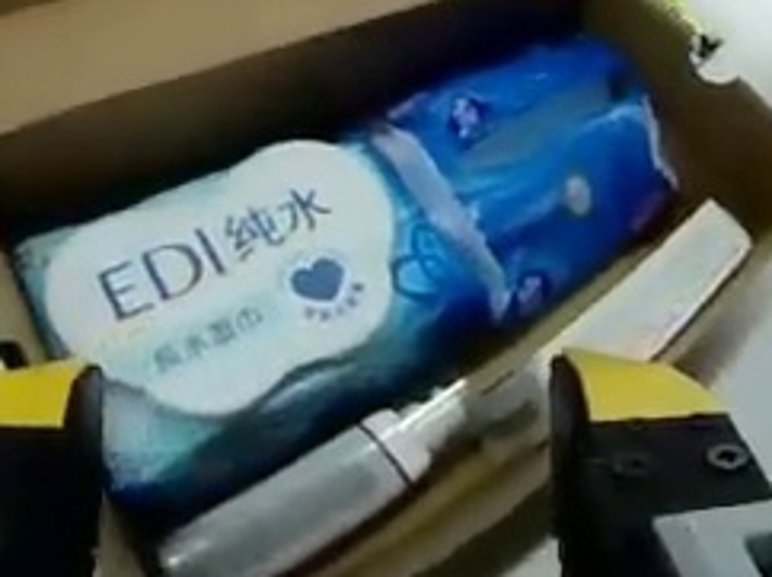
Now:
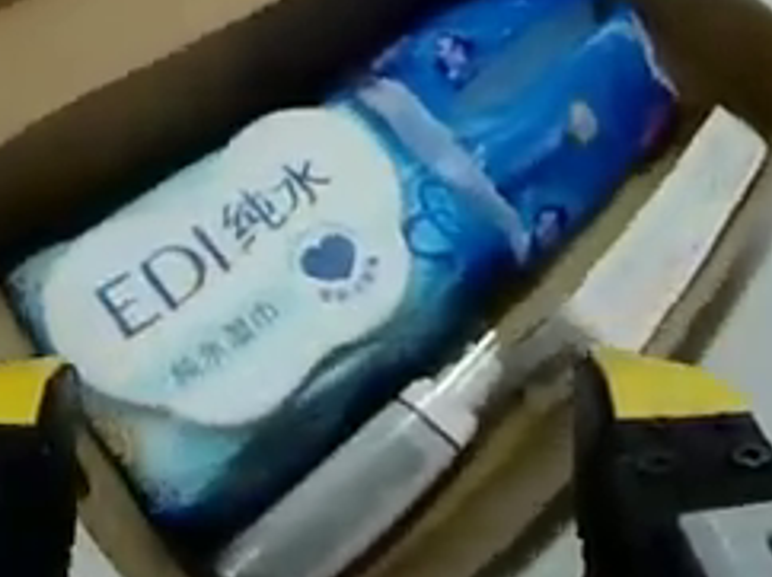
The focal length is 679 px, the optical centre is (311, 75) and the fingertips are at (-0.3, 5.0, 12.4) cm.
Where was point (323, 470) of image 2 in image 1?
[280, 478]
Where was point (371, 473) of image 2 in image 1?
[324, 490]
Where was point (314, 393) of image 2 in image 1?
[283, 401]
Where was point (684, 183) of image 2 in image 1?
[663, 265]
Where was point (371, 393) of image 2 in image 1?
[337, 413]
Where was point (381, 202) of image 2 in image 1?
[374, 237]
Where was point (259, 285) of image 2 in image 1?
[249, 292]
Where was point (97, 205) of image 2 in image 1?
[112, 197]
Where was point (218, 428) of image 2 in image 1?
[190, 416]
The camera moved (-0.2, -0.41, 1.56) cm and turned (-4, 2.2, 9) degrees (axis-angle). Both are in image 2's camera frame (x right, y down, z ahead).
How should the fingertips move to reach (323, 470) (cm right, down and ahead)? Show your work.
Match in image 1: (280, 478)
Lens distortion: too large to triangulate
Estimated depth ≈ 17.1 cm
Right of the camera ≈ 0.3 cm
Down from the camera ≈ 11.3 cm
Offset = (right, down, depth) − fingertips = (0.3, 11.3, 17.1) − (-0.3, 5.0, 12.4) = (0.6, 6.3, 4.7) cm
Between the fingers? no
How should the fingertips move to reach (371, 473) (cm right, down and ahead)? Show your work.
Match in image 1: (324, 490)
Lens distortion: too large to triangulate
Estimated depth ≈ 17.1 cm
Right of the camera ≈ 1.7 cm
Down from the camera ≈ 11.5 cm
Offset = (right, down, depth) − fingertips = (1.7, 11.5, 17.1) − (-0.3, 5.0, 12.4) = (2.0, 6.5, 4.7) cm
Between the fingers? no
